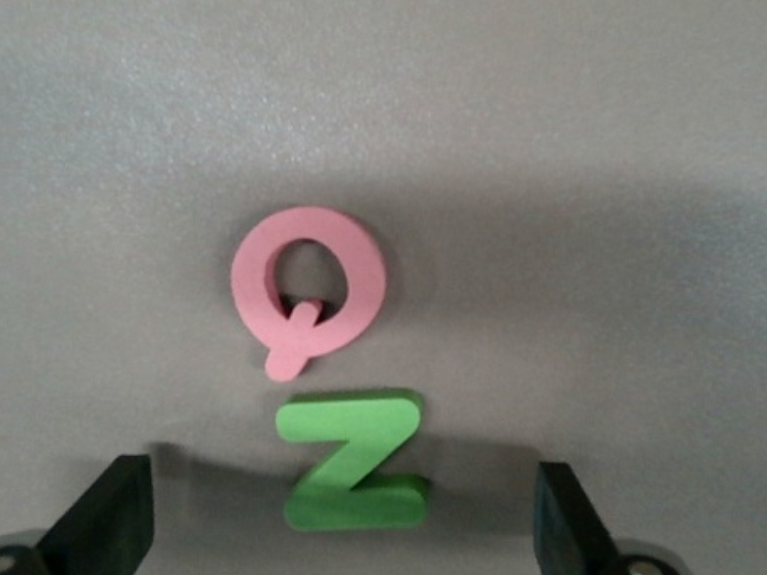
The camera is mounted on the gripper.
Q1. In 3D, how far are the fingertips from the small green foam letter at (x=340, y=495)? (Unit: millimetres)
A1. About 21 millimetres from the small green foam letter at (x=340, y=495).

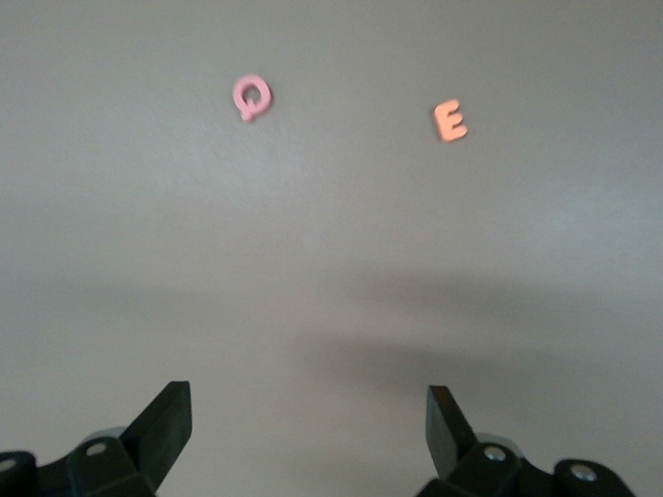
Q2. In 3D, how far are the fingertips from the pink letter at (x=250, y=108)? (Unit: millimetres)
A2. About 274 millimetres from the pink letter at (x=250, y=108).

